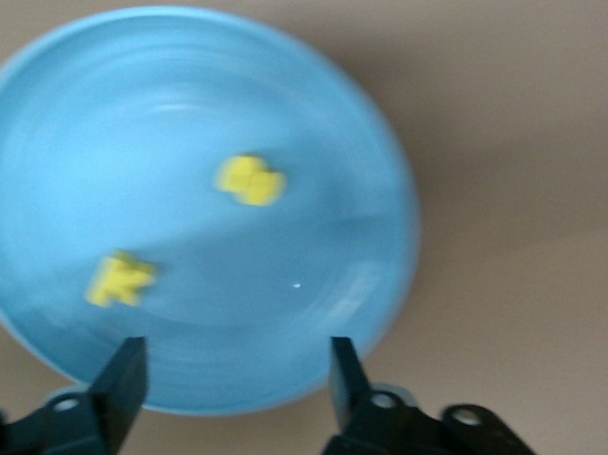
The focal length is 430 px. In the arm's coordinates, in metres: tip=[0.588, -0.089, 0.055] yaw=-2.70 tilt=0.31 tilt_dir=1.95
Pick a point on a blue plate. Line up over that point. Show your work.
Blue plate: at (73, 120)
Spot straight below the gripper: (246, 277)
Offset right in the image ≈ -0.071 m
Offset up in the image ≈ 0.080 m
Image right, in the arm's axes = (cos(yaw), sin(yaw)) = (cos(-2.70), sin(-2.70)) = (-0.904, -0.427)
Image up, in the arm's axes = (-sin(yaw), cos(yaw)) = (0.427, -0.904)
Move = offset right · image right + offset up · image up = -0.071 · (-0.904, -0.427) + 0.080 · (0.427, -0.904) = (0.098, -0.042) m
Target = tip + move = (0.588, -0.089) + (0.098, -0.042) = (0.686, -0.131) m
Length of the move = √(0.098² + (-0.042)²) = 0.107 m
Already lined up (within 0.02 m)? 0.107 ≥ 0.02, so no
